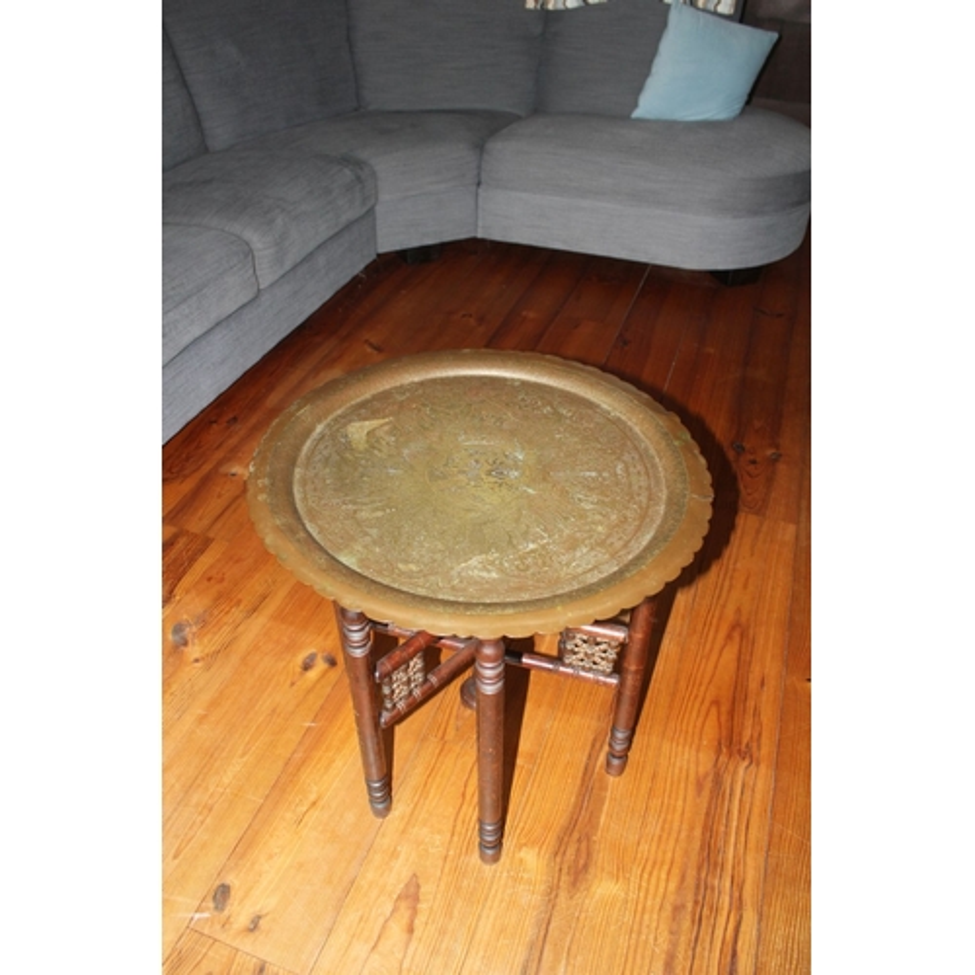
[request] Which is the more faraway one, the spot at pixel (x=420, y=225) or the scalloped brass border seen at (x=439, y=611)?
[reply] The spot at pixel (x=420, y=225).
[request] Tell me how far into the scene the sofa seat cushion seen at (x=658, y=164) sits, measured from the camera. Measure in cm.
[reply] 319.1 cm.
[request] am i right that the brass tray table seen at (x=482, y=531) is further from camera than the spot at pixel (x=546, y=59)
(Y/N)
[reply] N.
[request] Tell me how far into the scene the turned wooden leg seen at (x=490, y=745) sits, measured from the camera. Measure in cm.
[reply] 170.8 cm.
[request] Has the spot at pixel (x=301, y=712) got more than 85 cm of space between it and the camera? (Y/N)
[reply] Y.
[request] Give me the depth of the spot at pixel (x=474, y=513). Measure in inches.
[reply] 67.0 in.
